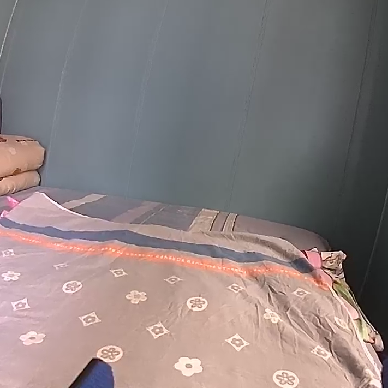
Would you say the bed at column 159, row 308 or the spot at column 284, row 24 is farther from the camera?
The spot at column 284, row 24 is the more distant one.

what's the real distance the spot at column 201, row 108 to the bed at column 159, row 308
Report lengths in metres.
approx 1.41m

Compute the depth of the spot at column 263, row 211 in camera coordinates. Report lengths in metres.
The depth is 1.84m.

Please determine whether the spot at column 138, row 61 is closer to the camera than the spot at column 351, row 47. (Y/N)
N

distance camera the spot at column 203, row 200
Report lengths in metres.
Estimated at 1.91m.

